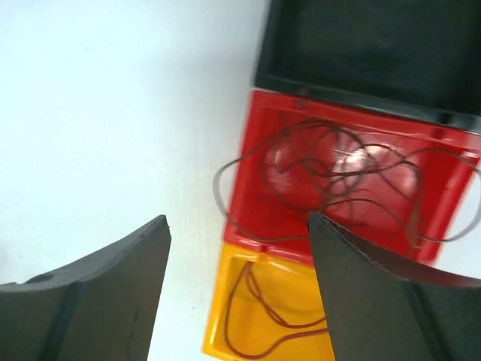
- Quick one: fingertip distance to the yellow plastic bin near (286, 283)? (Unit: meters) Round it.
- 0.20 m
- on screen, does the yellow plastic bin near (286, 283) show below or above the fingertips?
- below
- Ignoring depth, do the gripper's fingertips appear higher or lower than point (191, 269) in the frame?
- higher
